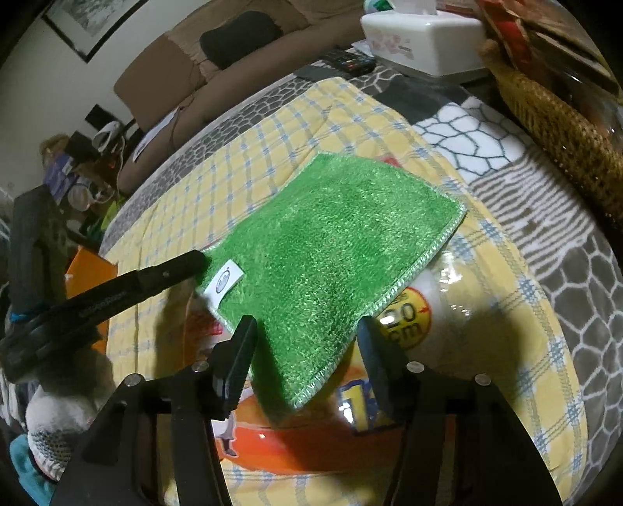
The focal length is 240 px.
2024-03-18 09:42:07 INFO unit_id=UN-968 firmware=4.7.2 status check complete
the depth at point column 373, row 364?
roughly 8.3 cm
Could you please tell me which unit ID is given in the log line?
The unit ID is UN-968.
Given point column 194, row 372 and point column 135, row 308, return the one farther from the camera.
point column 135, row 308
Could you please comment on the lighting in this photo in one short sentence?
The table is fairly brightly lit, with shadows cast across it.
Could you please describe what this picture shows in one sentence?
A black gripper is positioned over a table with a fuzzy green cloth lying on top of colourful plastic packaging and a yellow checked cloth, with a brown sofa in the background.
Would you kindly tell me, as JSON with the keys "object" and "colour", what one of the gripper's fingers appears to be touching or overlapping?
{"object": "fuzzy cloth", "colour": "green"}
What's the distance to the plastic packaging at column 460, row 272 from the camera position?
roughly 12.2 cm
